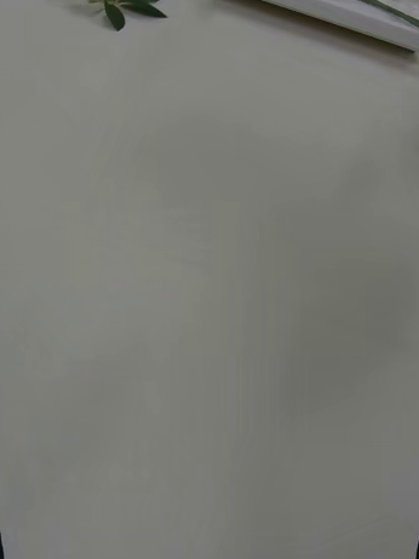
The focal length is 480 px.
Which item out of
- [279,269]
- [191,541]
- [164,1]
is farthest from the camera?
[164,1]

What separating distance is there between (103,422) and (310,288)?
0.626ft

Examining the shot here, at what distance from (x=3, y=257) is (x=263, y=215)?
0.706 ft

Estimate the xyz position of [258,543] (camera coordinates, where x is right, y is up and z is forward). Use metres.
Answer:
(0.028, -0.149, 0.266)

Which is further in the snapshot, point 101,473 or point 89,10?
point 89,10

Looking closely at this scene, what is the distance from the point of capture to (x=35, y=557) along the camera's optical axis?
0.795 feet

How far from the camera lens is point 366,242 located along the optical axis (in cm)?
42.7

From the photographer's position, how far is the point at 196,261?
37.5 cm

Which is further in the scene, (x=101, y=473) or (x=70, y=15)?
(x=70, y=15)

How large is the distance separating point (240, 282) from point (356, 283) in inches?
3.99

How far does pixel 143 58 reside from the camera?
0.532m

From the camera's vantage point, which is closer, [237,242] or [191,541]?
[191,541]

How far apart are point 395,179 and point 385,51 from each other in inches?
11.20

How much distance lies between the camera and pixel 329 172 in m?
0.477

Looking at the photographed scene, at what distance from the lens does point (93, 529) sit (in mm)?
255

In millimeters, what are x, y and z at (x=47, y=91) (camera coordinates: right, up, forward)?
(-158, 185, 463)

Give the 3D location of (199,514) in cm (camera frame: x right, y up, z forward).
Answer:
(-0.6, -13.4, 26.9)

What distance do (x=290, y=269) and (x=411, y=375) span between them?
123mm

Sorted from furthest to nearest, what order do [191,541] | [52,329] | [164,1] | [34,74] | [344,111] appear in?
[164,1] > [344,111] > [34,74] > [52,329] > [191,541]

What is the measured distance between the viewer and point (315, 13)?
63.5 centimetres

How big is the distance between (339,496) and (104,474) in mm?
143

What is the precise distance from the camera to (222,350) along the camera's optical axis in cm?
33.4

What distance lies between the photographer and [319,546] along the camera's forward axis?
271 mm
